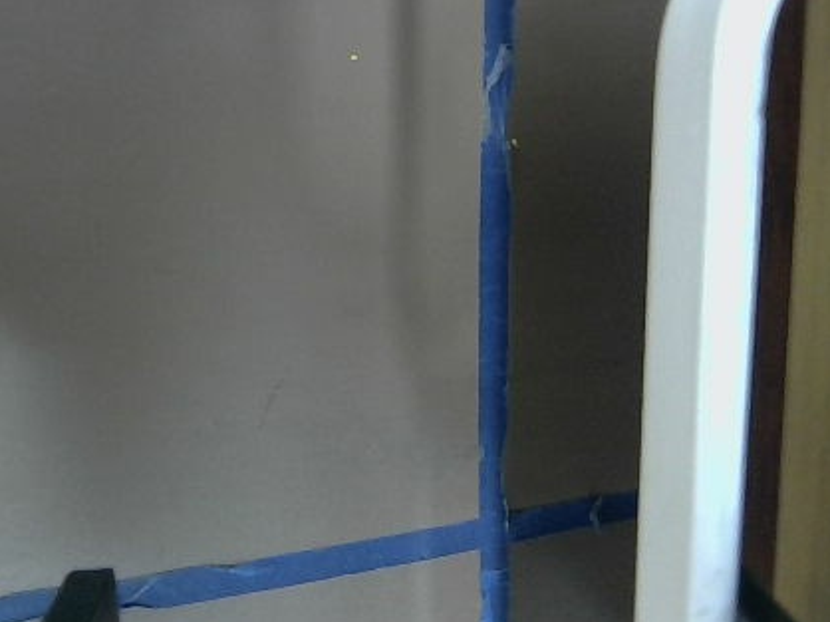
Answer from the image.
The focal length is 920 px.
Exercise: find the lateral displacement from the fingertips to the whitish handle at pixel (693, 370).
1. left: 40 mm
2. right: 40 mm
2

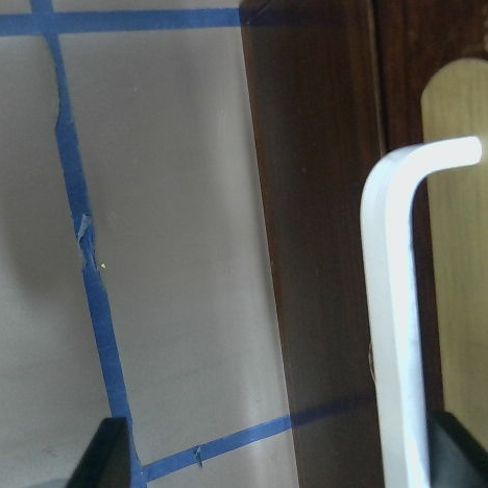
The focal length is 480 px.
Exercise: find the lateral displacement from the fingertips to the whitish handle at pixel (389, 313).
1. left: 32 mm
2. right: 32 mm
2

